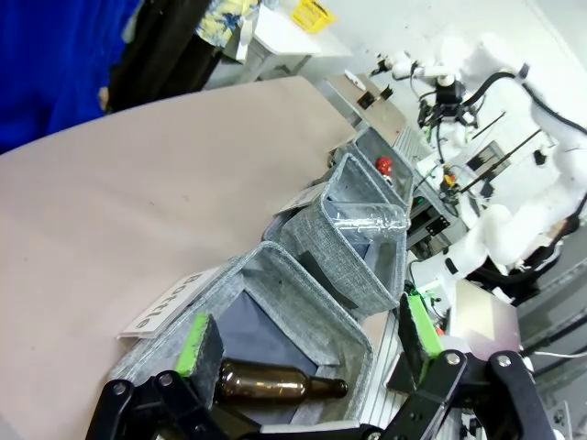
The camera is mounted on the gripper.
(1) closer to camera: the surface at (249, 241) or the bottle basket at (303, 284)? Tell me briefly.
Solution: The bottle basket at (303, 284), it seems.
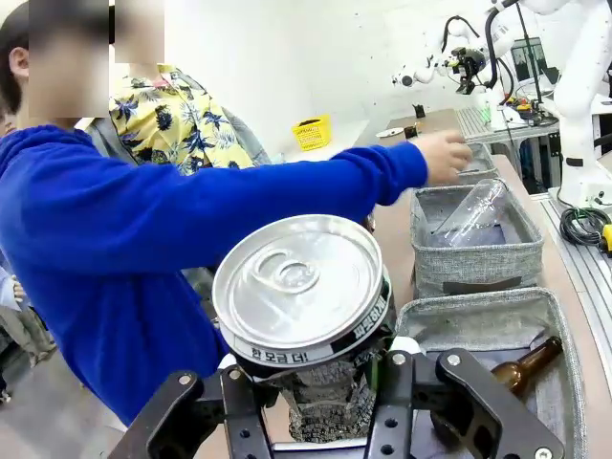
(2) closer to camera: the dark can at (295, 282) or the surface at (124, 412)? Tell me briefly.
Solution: The dark can at (295, 282), it seems.
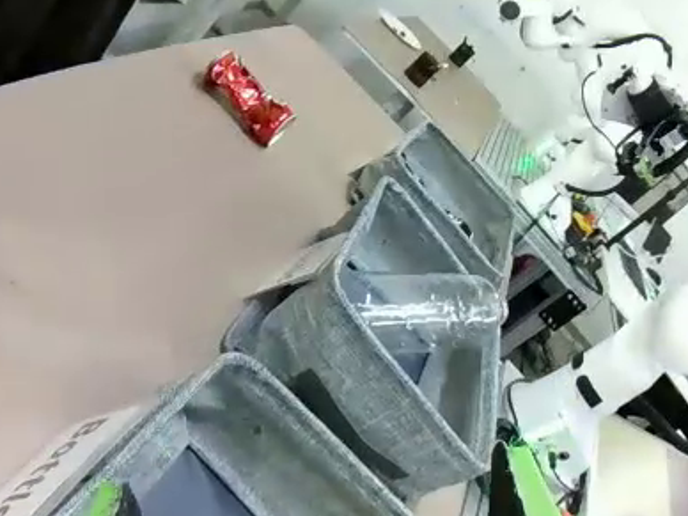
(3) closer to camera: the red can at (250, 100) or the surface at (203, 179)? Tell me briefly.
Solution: The surface at (203, 179), it seems.
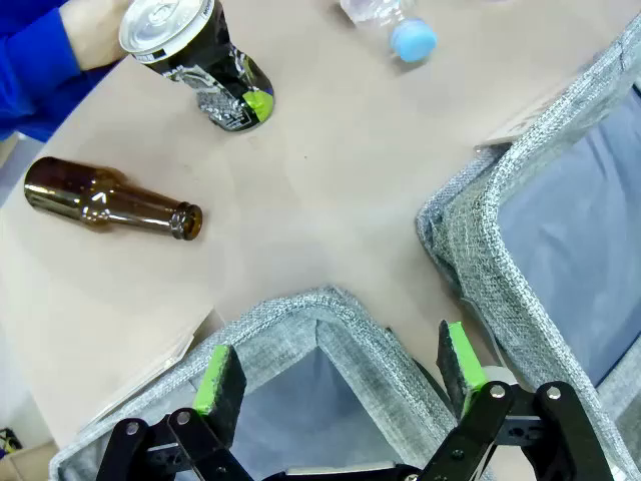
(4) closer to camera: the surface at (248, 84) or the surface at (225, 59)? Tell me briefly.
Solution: The surface at (225, 59), it seems.
